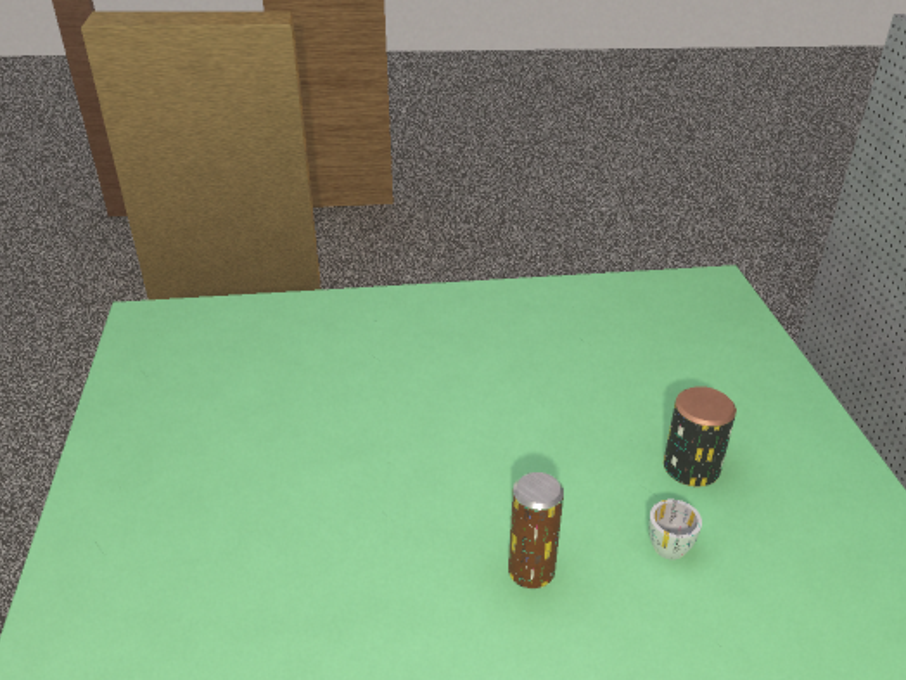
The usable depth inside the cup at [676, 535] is 0.044 m.
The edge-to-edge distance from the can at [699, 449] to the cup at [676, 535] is 0.074 m.
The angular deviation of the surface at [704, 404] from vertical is 90°.
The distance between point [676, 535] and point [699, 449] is 0.131 m.
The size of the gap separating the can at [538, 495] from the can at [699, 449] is 0.211 m.
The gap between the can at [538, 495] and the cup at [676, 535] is 0.113 m.
